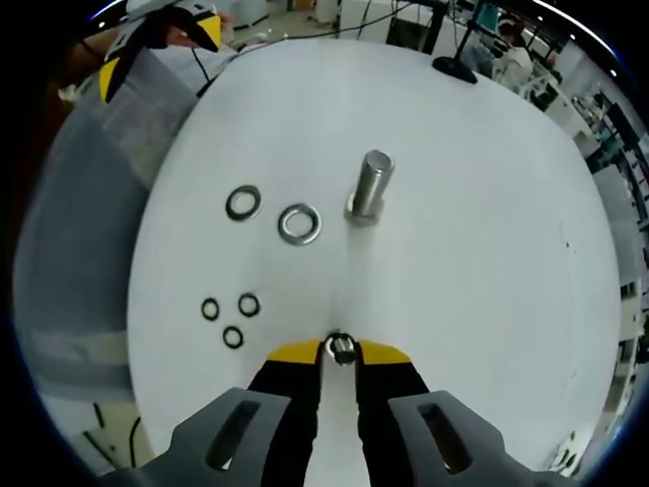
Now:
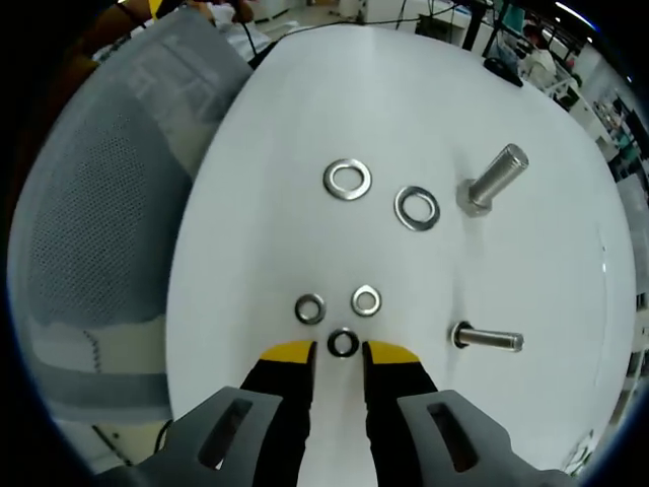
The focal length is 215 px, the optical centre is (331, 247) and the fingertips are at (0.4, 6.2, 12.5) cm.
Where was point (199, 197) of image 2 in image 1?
[151, 218]
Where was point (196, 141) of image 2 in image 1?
[153, 159]
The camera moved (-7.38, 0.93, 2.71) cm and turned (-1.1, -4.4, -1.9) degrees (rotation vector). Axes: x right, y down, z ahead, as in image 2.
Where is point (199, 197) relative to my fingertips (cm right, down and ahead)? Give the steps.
Match in image 1: (151, 218)
Lens distortion: too large to triangulate
Depth ≈ 15.6 cm
Right of the camera ≈ -11.4 cm
Down from the camera ≈ -4.3 cm
Offset = (right, down, depth) - fingertips = (-11.4, -4.3, 15.6) - (0.4, 6.2, 12.5) = (-11.8, -10.5, 3.1) cm
Would closing now pinch that exact spot? no
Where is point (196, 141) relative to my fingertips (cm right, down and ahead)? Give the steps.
Match in image 1: (153, 159)
Lens distortion: too large to triangulate
Depth ≈ 18.3 cm
Right of the camera ≈ -15.1 cm
Down from the camera ≈ -11.8 cm
Offset = (right, down, depth) - fingertips = (-15.1, -11.8, 18.3) - (0.4, 6.2, 12.5) = (-15.5, -18.0, 5.8) cm
Would closing now pinch that exact spot? no
